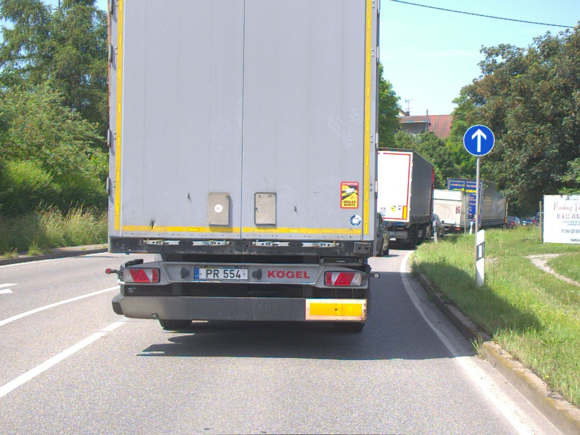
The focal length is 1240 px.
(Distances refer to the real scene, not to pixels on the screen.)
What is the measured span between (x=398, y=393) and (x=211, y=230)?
7.68ft

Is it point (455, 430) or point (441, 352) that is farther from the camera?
point (441, 352)

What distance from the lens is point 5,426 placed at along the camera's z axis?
8375 mm

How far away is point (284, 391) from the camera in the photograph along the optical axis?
9.95 m

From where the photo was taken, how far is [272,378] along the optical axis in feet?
35.4

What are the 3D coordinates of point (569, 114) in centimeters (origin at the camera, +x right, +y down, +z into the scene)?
(1121, -411, 4975)

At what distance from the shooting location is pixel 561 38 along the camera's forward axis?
5070 cm

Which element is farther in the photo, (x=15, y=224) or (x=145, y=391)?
(x=15, y=224)

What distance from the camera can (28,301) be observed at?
717 inches

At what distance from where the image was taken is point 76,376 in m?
10.8

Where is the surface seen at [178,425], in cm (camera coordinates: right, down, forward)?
(-77, 143, 858)

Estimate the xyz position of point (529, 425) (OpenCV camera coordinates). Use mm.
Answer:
(1645, 1416, 8522)

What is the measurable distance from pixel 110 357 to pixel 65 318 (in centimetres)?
396

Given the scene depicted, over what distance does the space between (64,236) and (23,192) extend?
1.93 meters

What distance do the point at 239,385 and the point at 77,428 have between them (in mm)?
2175

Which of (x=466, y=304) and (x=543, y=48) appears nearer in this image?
(x=466, y=304)

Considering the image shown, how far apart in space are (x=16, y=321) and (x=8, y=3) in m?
42.1

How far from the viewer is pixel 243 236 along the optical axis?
1161 cm

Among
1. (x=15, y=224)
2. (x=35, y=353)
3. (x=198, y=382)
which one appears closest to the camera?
(x=198, y=382)

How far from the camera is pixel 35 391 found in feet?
32.4

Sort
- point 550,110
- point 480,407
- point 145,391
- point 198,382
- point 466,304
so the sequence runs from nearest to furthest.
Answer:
point 480,407 < point 145,391 < point 198,382 < point 466,304 < point 550,110

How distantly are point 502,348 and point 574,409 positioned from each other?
357 centimetres

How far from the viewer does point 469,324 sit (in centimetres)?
1467
